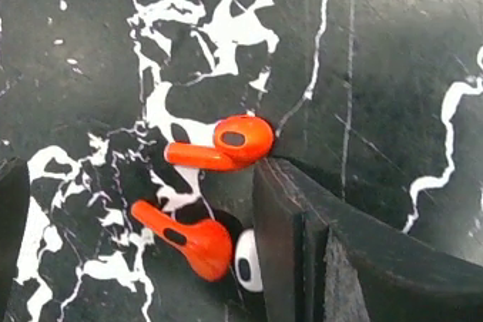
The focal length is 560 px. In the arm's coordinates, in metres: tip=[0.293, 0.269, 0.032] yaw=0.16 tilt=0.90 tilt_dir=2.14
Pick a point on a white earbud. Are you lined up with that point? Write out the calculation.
White earbud: pixel (247, 269)
Going straight down, the gripper lands at: (169, 158)
Error right in the picture: about 0.024 m
Error up in the picture: about -0.031 m
Picture right, in the arm's axes = (cos(yaw), sin(yaw)) = (cos(0.16), sin(0.16)) = (0.987, 0.159)
Picture up, in the arm's axes = (-sin(yaw), cos(yaw)) = (-0.159, 0.987)
Move = error right * picture right + error up * picture up = 0.024 * (0.987, 0.159) + (-0.031) * (-0.159, 0.987) = (0.029, -0.027) m
Target = tip + move = (0.293, 0.269) + (0.029, -0.027) = (0.322, 0.242) m
Length of the move = sqrt(0.029^2 + (-0.027)^2) = 0.040 m
Lined up (within 0.02 m)? 0.040 >= 0.02, so no
